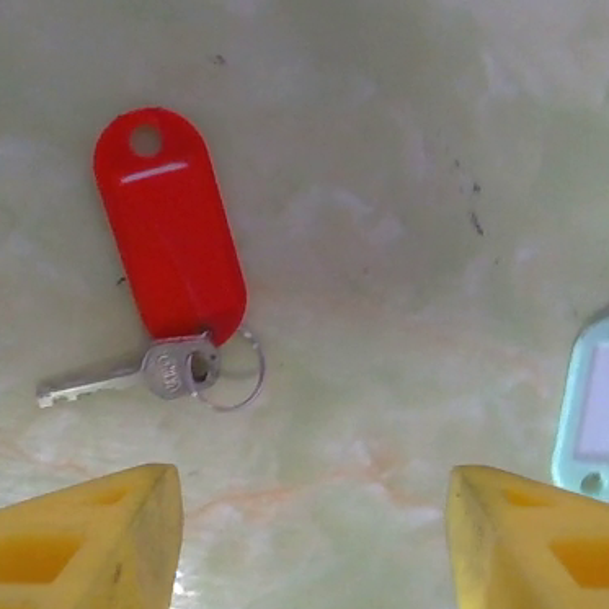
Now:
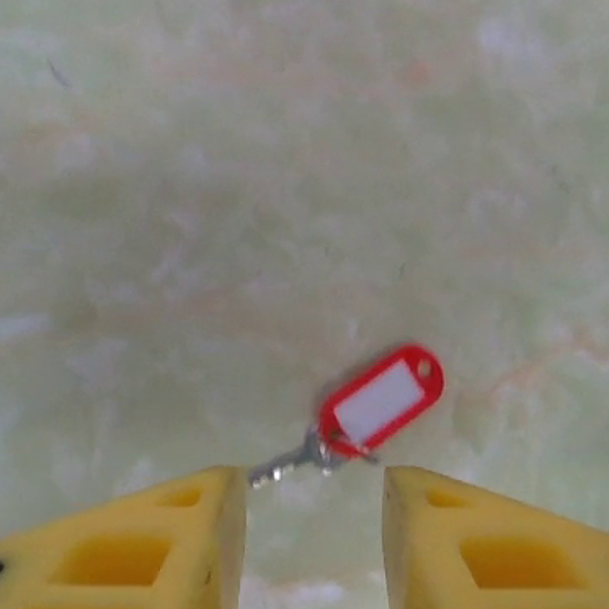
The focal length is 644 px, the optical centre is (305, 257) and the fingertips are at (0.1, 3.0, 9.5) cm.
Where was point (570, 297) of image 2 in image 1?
[398, 403]
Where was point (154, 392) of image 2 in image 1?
out of view
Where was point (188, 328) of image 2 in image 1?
out of view
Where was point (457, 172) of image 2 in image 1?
[300, 137]
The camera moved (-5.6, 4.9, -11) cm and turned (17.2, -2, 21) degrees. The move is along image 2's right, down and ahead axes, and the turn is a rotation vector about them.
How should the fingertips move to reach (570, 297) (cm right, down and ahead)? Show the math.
Match in image 1: (398, 403)
Lens distortion: small
With the camera's turn undone = (398, 403) rotated by (-17.2, 2, -21) degrees = (523, 570)
Shift in y = 570 - 297 = 273 px
Pixels from centre = 570 - 257 = 313 px
Depth = (focal length · move down - pixels from centre · move ahead) / shift = (644 · 4.9 - 313 · (-11)) / 273 = (3155.6 - (-3443)) / 273 = 6598.6 / 273 = 24.2 cm
Right of the camera = (x - centre x) · depth / focal length = (570 - 305) · 24.2 / 644 = 10.0 cm
Down from the camera = (y - centre y) · depth / focal length = (297 - 257) · 24.2 / 644 = 1.5 cm
Offset = (right, down, depth) - fingertips = (10.0, 1.5, 24.2) - (0.1, 3.0, 9.5) = (9.9, -1.5, 14.7) cm
Is that point where the fingertips would close? no
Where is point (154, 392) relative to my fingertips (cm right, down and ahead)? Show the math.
Match in image 1: out of view, so can't triangulate
Estimated depth ≈ 19.9 cm
Right of the camera = (x - centre x) · depth / focal length = (154 - 305) · 19.9 / 644 = -4.7 cm
Down from the camera = (y - centre y) · depth / focal length = (392 - 257) · 19.9 / 644 = 4.2 cm
Offset = (right, down, depth) - fingertips = (-4.7, 4.2, 19.9) - (0.1, 3.0, 9.5) = (-4.8, 1.2, 10.4) cm
Is that point where the fingertips would close? no
